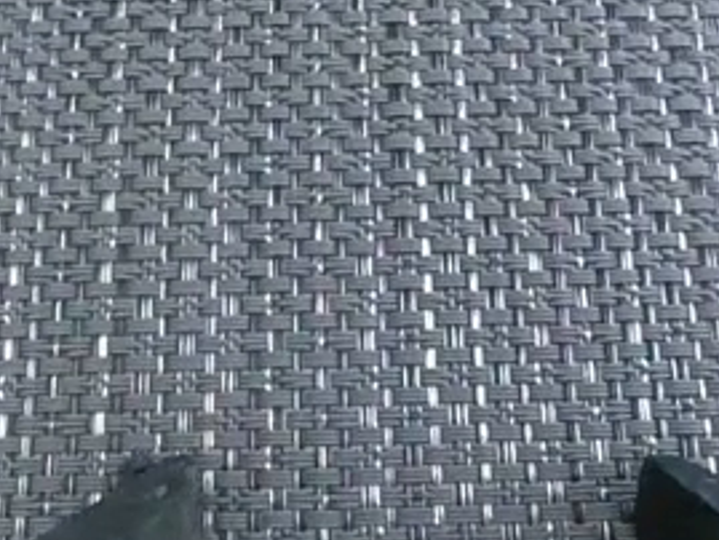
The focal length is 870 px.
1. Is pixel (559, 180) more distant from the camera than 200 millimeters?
no
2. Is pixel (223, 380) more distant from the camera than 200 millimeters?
no
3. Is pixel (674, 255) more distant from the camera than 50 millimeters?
yes
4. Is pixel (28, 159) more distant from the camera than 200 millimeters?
no
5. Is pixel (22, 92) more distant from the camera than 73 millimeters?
yes
